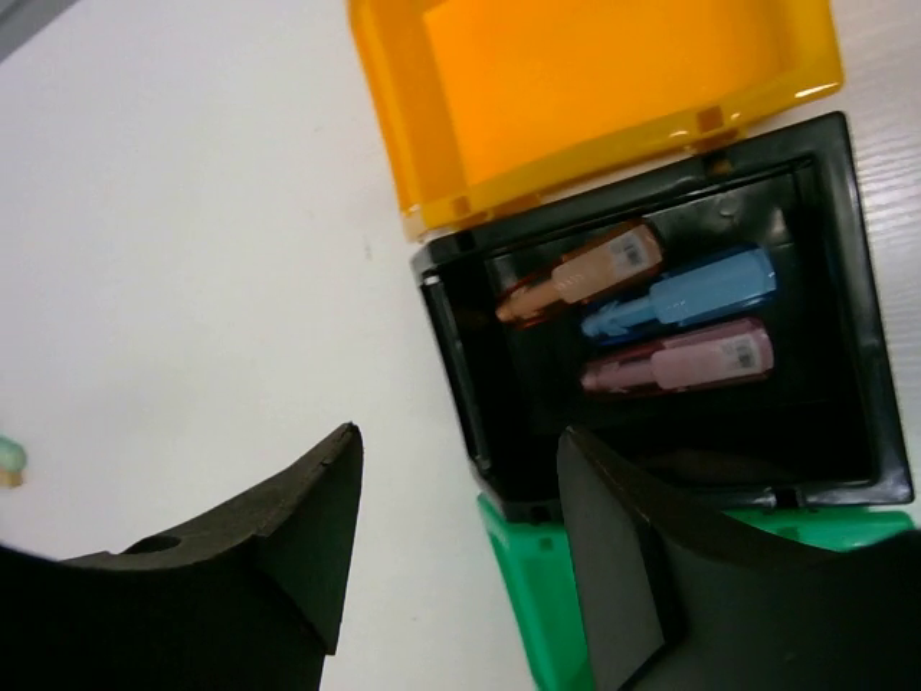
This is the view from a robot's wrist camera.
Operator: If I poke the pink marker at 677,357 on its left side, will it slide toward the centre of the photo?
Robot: no
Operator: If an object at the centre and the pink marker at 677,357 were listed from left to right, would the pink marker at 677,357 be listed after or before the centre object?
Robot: after
